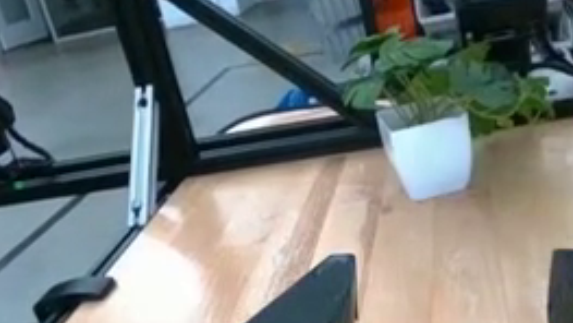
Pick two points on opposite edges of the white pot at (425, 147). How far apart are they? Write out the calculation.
Real span ≈ 6.6 cm
Edges: (388, 154), (471, 154)
Span in pixels = 471 − 388 = 83 px
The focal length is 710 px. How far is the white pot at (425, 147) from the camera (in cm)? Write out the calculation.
Depth = focal length × real span / span in pixels = 710 × 6.6 / 83 = 56.5 cm
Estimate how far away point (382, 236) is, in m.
0.536
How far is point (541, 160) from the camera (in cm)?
60.8
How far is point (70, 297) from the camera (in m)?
0.534
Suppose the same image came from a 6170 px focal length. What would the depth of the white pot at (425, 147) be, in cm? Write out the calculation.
Depth = focal length × real span / span in pixels = 6170 × 6.6 / 83 = 490.6 cm
